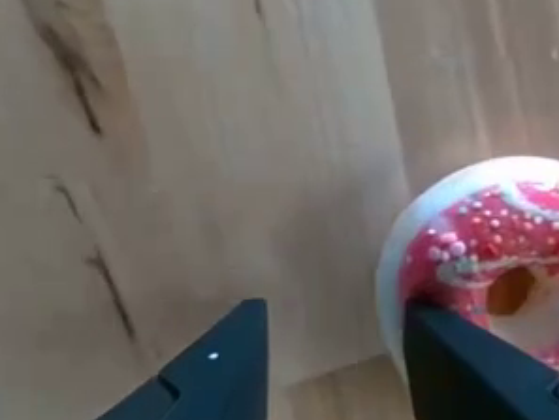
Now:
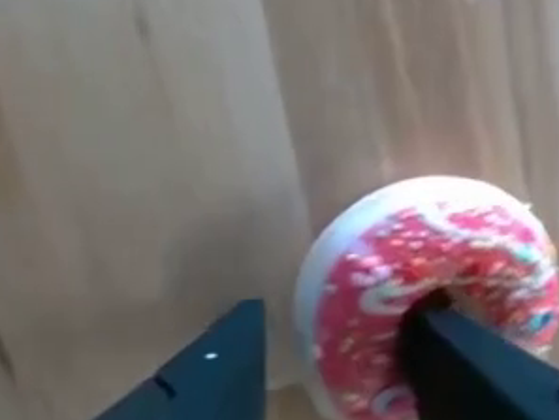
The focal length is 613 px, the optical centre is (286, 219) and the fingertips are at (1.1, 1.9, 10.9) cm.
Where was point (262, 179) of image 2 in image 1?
[363, 154]
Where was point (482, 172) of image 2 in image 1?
out of view
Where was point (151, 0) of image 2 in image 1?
out of view
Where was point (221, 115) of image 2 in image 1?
[327, 92]
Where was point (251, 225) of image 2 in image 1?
[351, 198]
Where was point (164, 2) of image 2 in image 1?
out of view
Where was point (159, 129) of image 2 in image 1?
[270, 106]
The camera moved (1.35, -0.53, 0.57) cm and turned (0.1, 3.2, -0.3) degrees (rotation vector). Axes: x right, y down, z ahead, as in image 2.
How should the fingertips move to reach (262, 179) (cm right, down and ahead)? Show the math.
In image 1: (363, 154)
Lens distortion: small
With the camera's turn undone = (363, 154) rotated by (-0.1, -3.2, 0.3) degrees = (329, 156)
Disparity in x = 329 − 262 = 67 px
Pixels from centre = 329 − 286 = 43 px
Depth = (focal length × move right − pixels from centre × move ahead) / disparity = (613 × 1.35 − 43 × 0.57) / 67 = (827.55 − 24.51) / 67 = 803.04 / 67 = 12.0 cm
Right of the camera = (x − centre x) × depth / focal length = (262 − 286) × 12.0 / 613 = -0.5 cm
Down from the camera = (y − centre y) × depth / focal length = (179 − 219) × 12.0 / 613 = -0.8 cm
From the fingertips = (right, down, depth) − fingertips = (-0.5, -0.8, 12.0) − (1.1, 1.9, 10.9) = (-1.6, -2.7, 1.1) cm
Would the fingertips close on that exact spot? no
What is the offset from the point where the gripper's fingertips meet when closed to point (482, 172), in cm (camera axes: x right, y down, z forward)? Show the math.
In image 1: out of view, so can't triangulate
Depth by eye ≈ 12.7 cm
Right of the camera = (x − centre x) × depth / focal length = (482 − 286) × 12.7 / 613 = 4.1 cm
Down from the camera = (y − centre y) × depth / focal length = (172 − 219) × 12.7 / 613 = -1.0 cm
From the fingertips = (right, down, depth) − fingertips = (4.1, -1.0, 12.7) − (1.1, 1.9, 10.9) = (3.0, -2.9, 1.8) cm
Would the fingertips close on that exact spot? no
